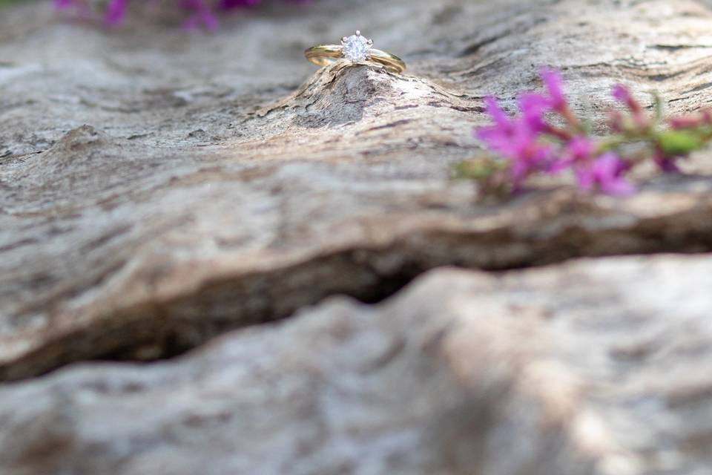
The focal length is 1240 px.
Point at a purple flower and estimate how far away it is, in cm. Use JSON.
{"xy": [517, 139], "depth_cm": 19.8}
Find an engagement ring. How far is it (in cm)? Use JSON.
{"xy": [354, 53], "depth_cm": 27.7}
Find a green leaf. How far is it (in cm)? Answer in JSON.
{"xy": [678, 142], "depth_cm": 20.0}
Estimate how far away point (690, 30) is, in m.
0.318
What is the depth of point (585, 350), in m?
0.171
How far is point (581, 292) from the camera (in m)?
0.182
